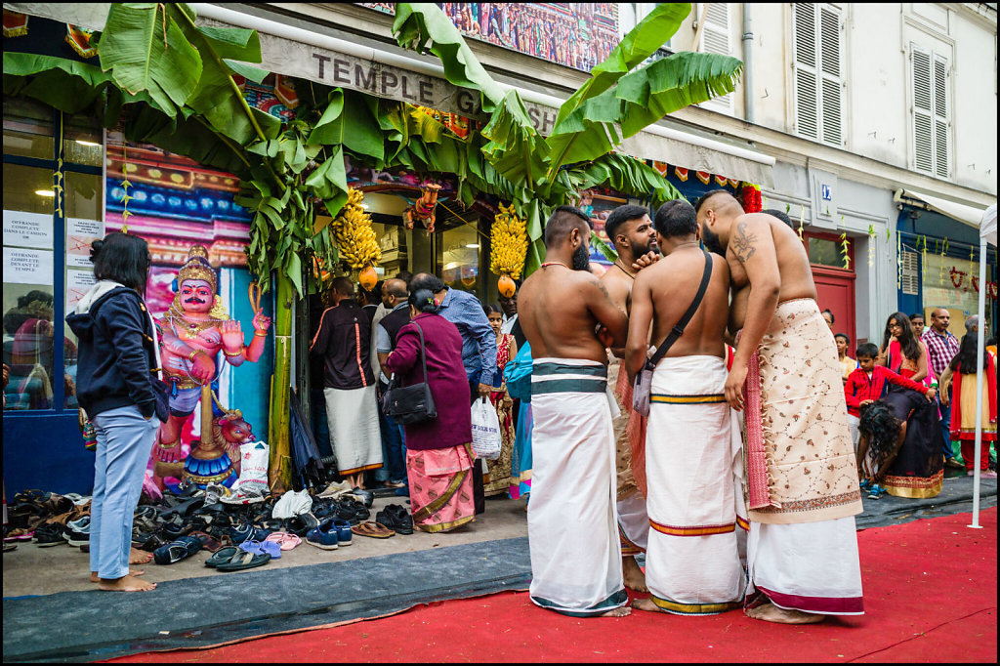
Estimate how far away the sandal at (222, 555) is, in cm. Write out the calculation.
Edge pixels: (207, 567), (236, 546)
Real size across the line of sight ~ 22.2 cm
Size in pixels = sqrt((236 - 207)**2 + (567 - 546)**2) = 36 px
Focal length ~ 750 px
Depth = focal length * real size / size in pixels = 750 * 22.2 / 36 = 462.5 cm
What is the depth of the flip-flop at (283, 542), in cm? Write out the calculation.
Edge pixels: (270, 533), (295, 548)
Real size across the line of sight ~ 19.5 cm
Size in pixels = sqrt((295 - 270)**2 + (548 - 533)**2) = 29 px
Depth = focal length * real size / size in pixels = 750 * 19.5 / 29 = 504.3 cm
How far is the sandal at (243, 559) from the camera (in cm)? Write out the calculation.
Edge pixels: (215, 566), (271, 556)
Real size across the line of sight ~ 34.9 cm
Size in pixels = sqrt((271 - 215)**2 + (566 - 556)**2) = 57 px
Depth = focal length * real size / size in pixels = 750 * 34.9 / 57 = 459.2 cm
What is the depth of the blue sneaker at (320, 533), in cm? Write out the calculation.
Edge pixels: (305, 537), (338, 537)
Real size across the line of sight ~ 22.6 cm
Size in pixels = 338 - 305 = 33 px
Depth = focal length * real size / size in pixels = 750 * 22.6 / 33 = 513.6 cm
